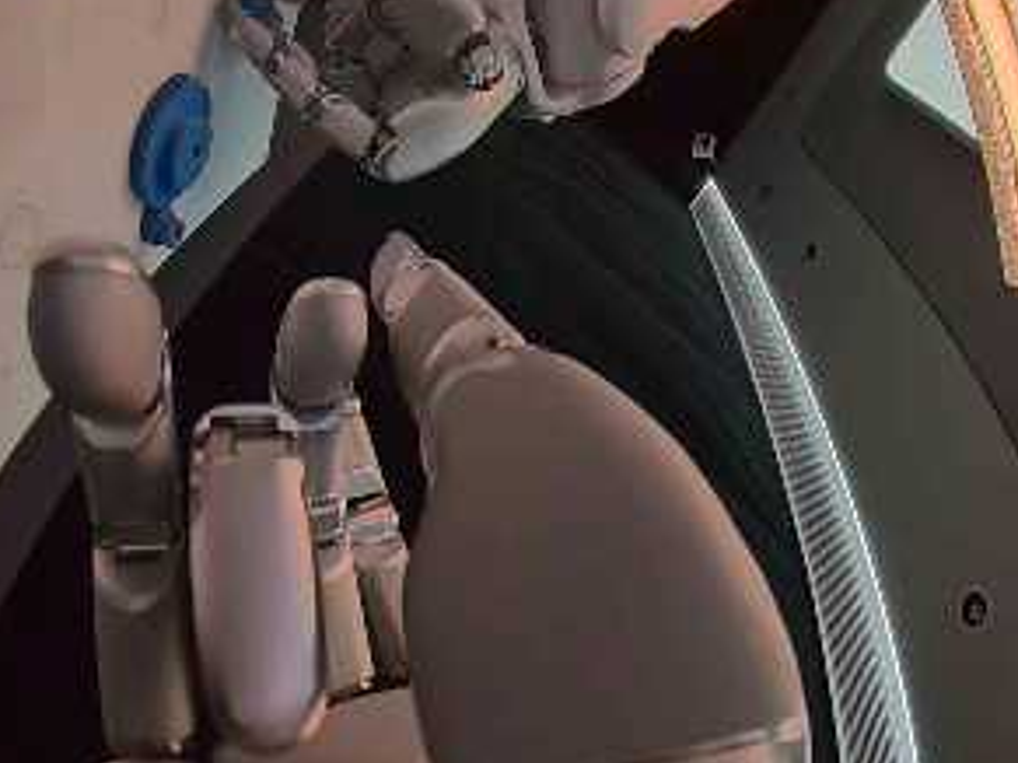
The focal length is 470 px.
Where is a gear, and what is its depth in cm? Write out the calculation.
Pixel: (169, 141)
Edge pixels: (151, 207), (193, 81)
Size in pixels = √((193 − 151)² + (207 − 81)²) = 133 px
Real size ≈ 5.9 cm
Distance = focal length × real size ÷ size in pixels = 470 × 5.9 ÷ 133 = 20.8 cm
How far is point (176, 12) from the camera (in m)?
0.174
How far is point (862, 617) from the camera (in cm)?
117.9
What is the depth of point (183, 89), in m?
0.200
